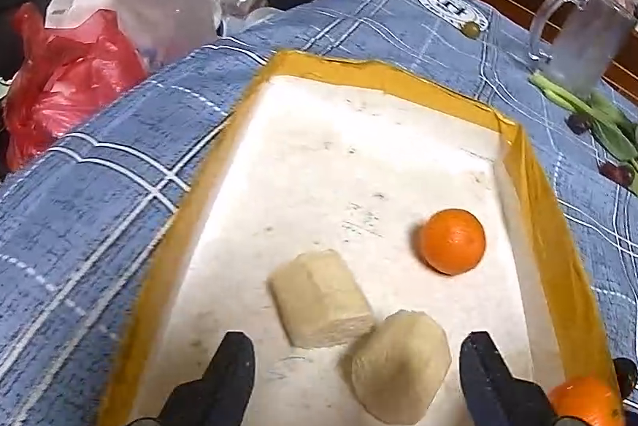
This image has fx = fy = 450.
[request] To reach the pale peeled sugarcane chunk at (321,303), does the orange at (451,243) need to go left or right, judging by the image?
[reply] left
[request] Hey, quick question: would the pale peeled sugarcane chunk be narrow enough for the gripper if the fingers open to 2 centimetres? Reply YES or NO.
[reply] NO
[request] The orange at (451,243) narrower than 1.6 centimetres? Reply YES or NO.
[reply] NO
